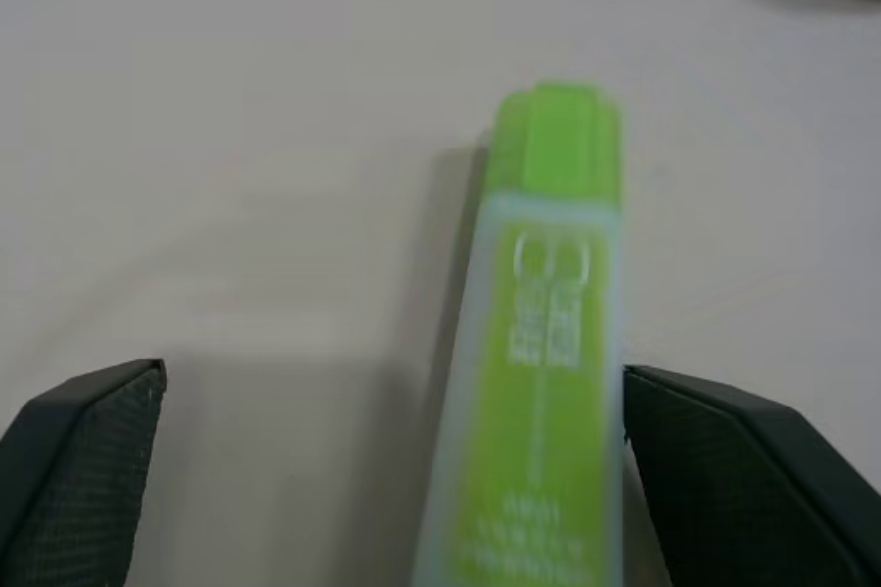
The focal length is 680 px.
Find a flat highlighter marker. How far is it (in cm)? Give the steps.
Pixel: (536, 388)
Edge pixels: (449, 380), (622, 397)
Apparent size = √((622 - 449)² + (397 - 380)²) = 174 px
Actual size ≈ 2.4 cm
Depth = focal length · actual size / apparent size = 680 · 2.4 / 174 = 9.4 cm
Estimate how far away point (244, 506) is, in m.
0.098
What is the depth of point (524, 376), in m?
0.092
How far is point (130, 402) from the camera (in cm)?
8.5
